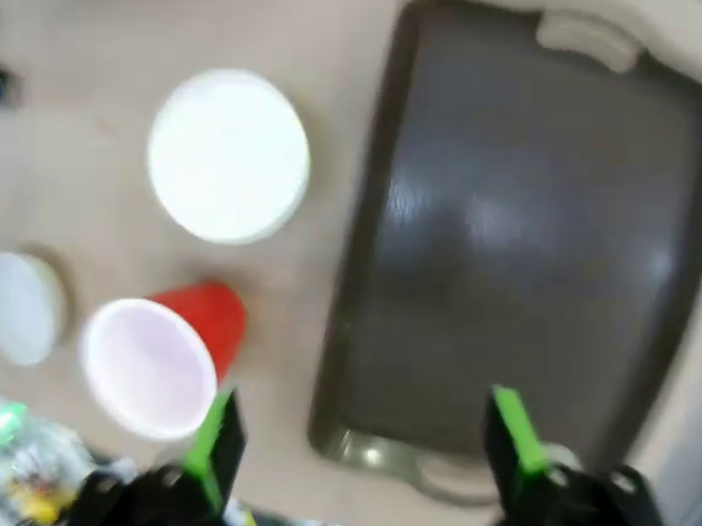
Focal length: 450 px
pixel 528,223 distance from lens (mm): 305
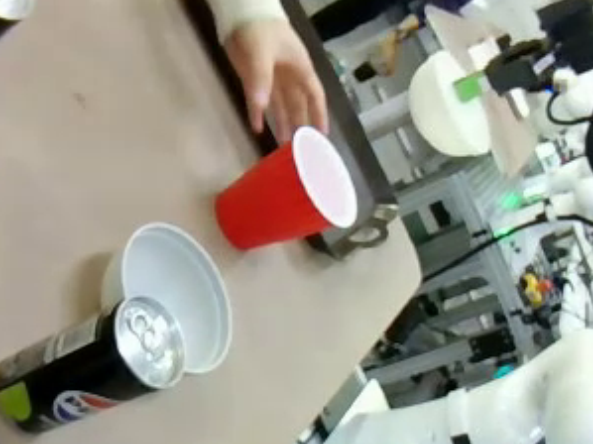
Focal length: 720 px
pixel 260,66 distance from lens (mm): 698
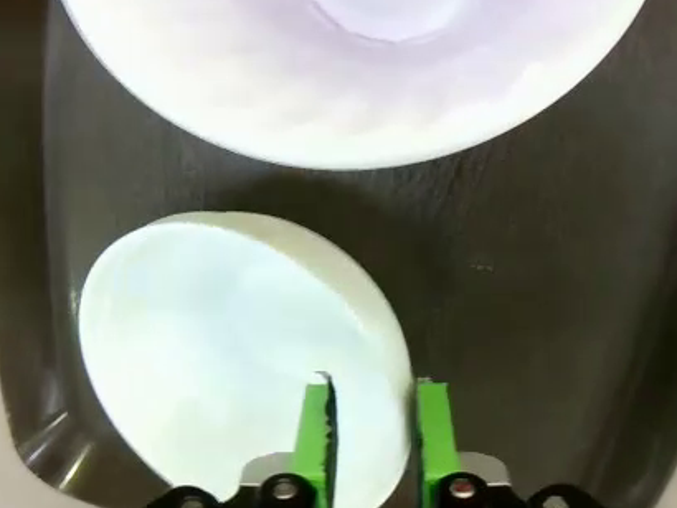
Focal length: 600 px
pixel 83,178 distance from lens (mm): 223
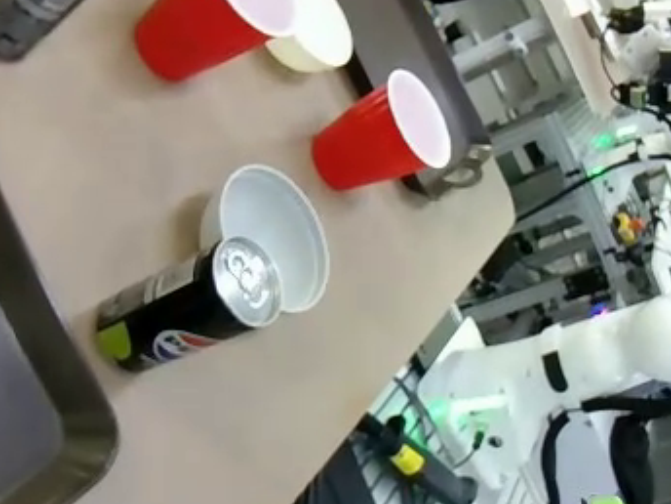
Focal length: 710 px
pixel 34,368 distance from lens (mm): 380
